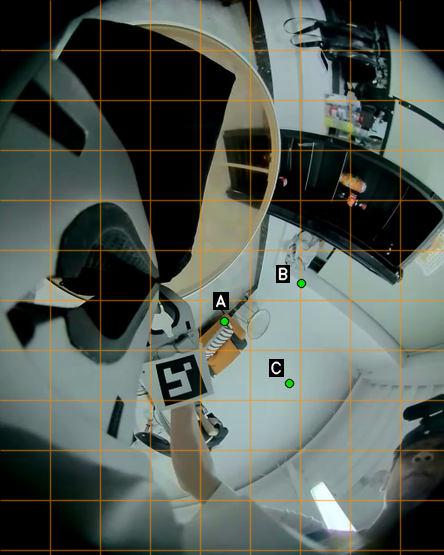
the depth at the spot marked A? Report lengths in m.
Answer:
Roughly 1.78 m from the viewpoint.
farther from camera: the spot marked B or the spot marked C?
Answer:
The spot marked C is more distant.
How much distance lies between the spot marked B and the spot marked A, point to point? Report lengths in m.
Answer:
1.14 m or so.
